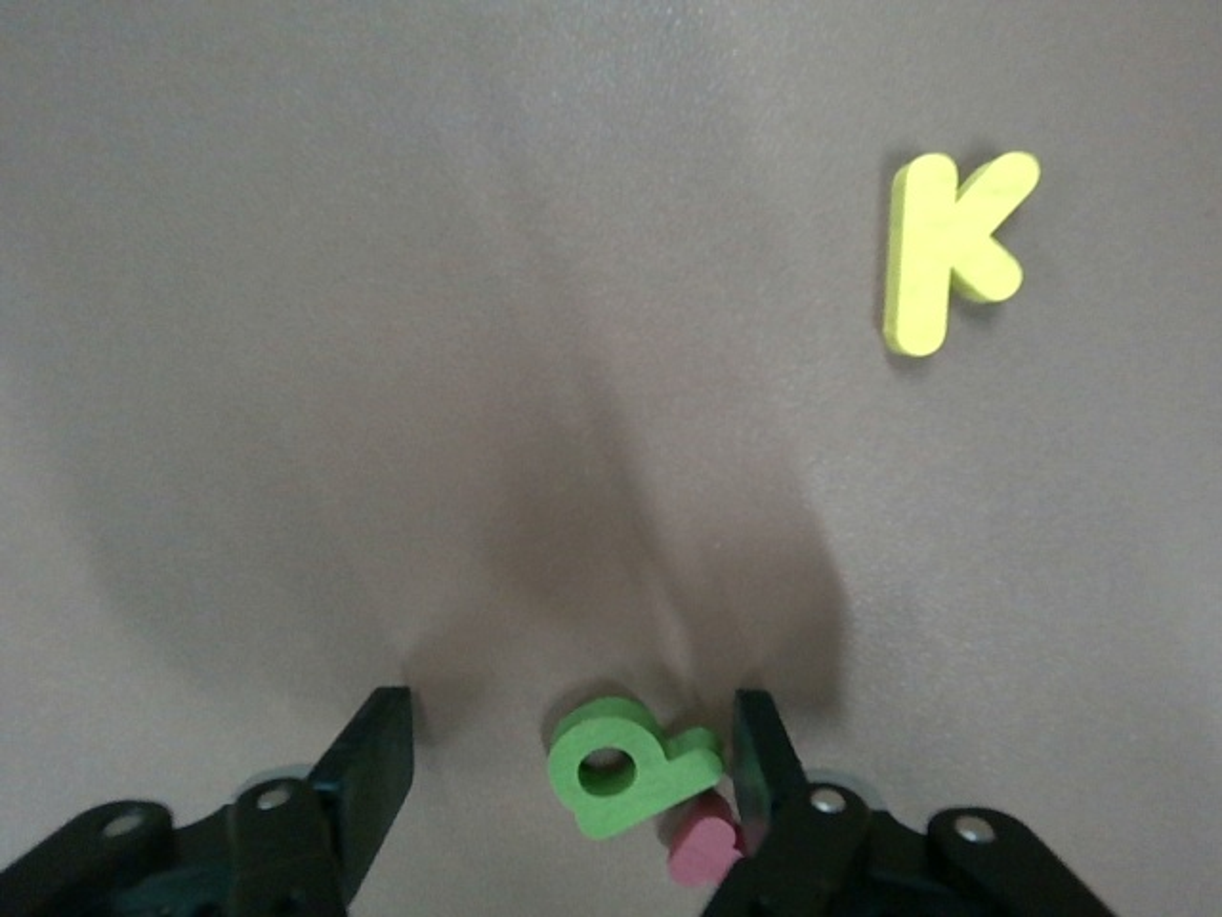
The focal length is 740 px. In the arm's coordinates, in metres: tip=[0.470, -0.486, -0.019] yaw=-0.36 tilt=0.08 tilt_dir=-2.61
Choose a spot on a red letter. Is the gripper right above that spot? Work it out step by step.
Red letter: pixel (699, 841)
Going straight down, the gripper lands at: (570, 746)
Gap right in the picture ~ 0.027 m
Gap up in the picture ~ -0.009 m
Picture right, in the arm's axes = (cos(yaw), sin(yaw)) = (cos(-0.36), sin(-0.36)) = (0.936, -0.352)
Picture up, in the arm's axes = (-sin(yaw), cos(yaw)) = (0.352, 0.936)
Move = gap right * picture right + gap up * picture up = 0.027 * (0.936, -0.352) + (-0.009) * (0.352, 0.936) = (0.022, -0.018) m
Target = tip + move = (0.470, -0.486) + (0.022, -0.018) = (0.492, -0.504) m
Distance to move = sqrt(0.022**2 + (-0.018)**2) = 0.028 m
Lined up (within 0.02 m)? 0.028 >= 0.02, so no
